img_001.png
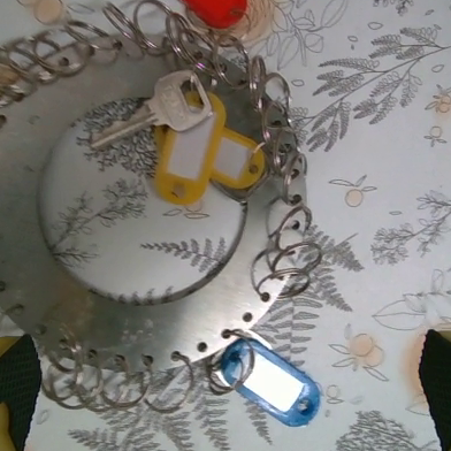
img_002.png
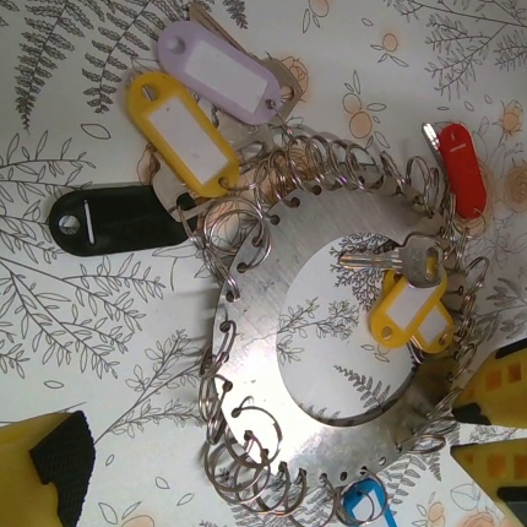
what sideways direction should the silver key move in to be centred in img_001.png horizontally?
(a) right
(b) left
(a)
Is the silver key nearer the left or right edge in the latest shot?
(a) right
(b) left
(a)
